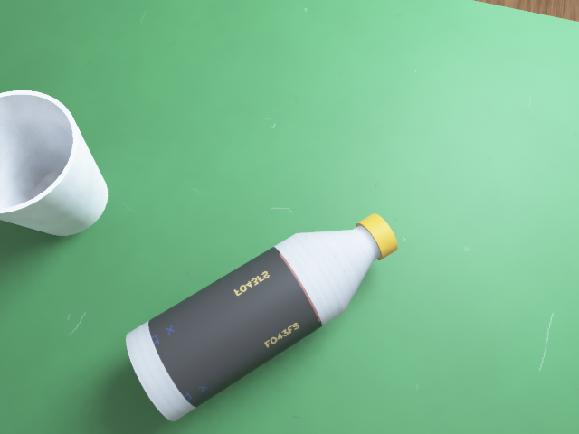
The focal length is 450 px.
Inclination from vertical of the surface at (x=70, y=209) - 9°
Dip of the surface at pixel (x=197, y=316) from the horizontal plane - 22°
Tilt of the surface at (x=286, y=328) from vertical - 44°
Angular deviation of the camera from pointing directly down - 20°
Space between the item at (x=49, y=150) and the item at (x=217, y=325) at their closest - 3.6 in
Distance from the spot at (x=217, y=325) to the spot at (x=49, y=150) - 7.8 in
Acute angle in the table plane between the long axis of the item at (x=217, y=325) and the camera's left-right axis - 32°
